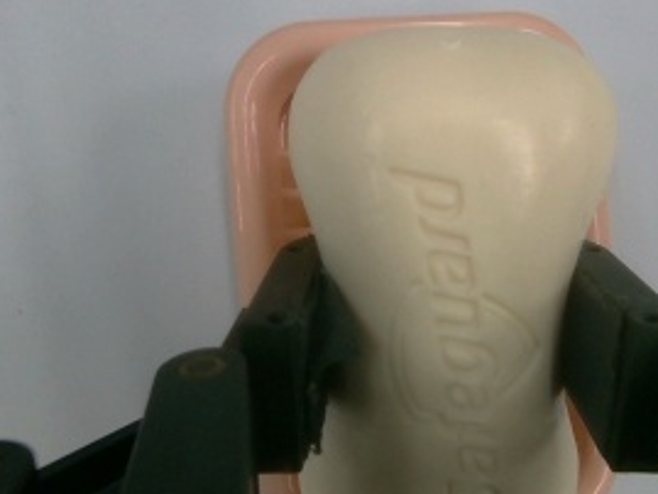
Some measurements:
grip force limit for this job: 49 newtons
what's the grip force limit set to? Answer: 49 newtons
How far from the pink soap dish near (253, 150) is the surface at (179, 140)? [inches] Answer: 1.3
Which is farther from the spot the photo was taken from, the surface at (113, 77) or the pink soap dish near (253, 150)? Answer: surface at (113, 77)
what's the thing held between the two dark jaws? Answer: a bar of soap
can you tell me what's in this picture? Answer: a black gripper has its jaws on either side of a cream safeguard soap bar, which is over a pink dish on a pale surface.
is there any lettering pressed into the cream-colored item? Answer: yes, there is
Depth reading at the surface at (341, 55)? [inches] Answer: 3.2
